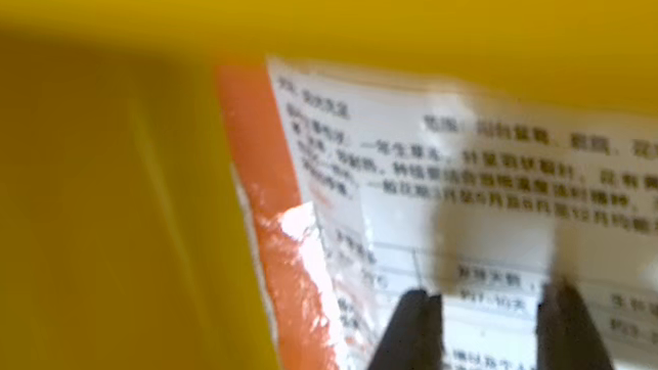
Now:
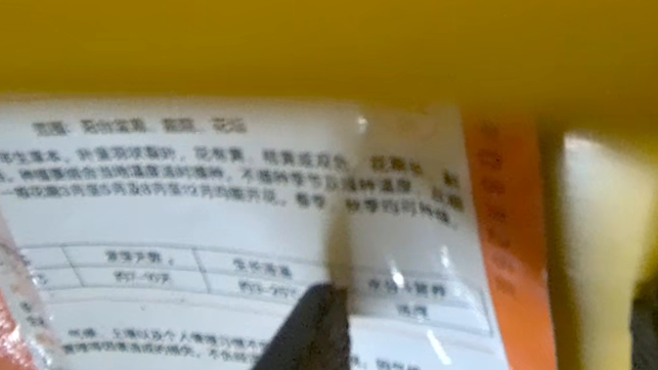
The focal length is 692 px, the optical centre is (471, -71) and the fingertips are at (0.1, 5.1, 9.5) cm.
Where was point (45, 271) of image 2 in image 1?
[387, 274]
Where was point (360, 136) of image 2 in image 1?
out of view
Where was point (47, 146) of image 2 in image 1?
[431, 142]
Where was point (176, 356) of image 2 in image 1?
out of view
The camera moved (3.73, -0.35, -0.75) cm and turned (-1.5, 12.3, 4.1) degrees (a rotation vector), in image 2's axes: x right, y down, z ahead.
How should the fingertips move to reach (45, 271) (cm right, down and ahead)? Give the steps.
Same point in image 1: (387, 274)
Lens distortion: small
With the camera's turn undone = (387, 274) rotated by (1.5, -12.3, -4.1) degrees = (258, 278)
Disparity in x = 258 - 45 = 213 px
Pixels from centre = 258 - 471 = -213 px
Depth = (focal length * move right - pixels from centre * move ahead) / disparity = (692 * 3.73 - (-213) * (-0.75)) / 213 = (2581.16 - 159.75) / 213 = 2421.41 / 213 = 11.4 cm
Right of the camera ≈ -7.1 cm
Down from the camera ≈ 5.3 cm
From the fingertips = (right, down, depth) - fingertips = (-7.1, 5.3, 11.4) - (0.1, 5.1, 9.5) = (-7.2, 0.2, 1.9) cm
Is that point where the fingertips would close? no
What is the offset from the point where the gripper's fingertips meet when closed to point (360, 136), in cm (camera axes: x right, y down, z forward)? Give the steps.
Same point in image 1: out of view, so can't triangulate
Estimated depth ≈ 9.0 cm
Right of the camera ≈ -1.4 cm
Down from the camera ≈ 2.5 cm
From the fingertips = (right, down, depth) - fingertips = (-1.4, 2.5, 9.0) - (0.1, 5.1, 9.5) = (-1.5, -2.6, -0.5) cm
Is that point where the fingertips would close? no
